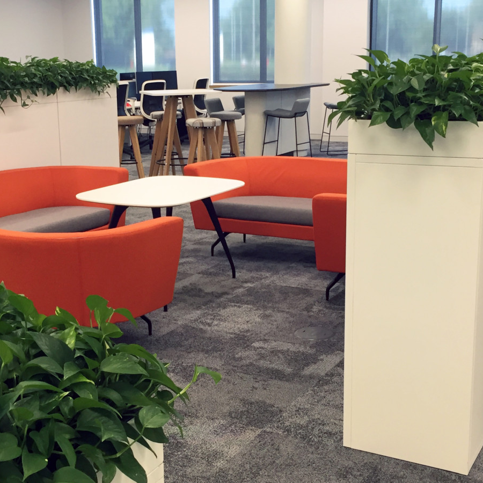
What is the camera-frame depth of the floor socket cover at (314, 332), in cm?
381.8
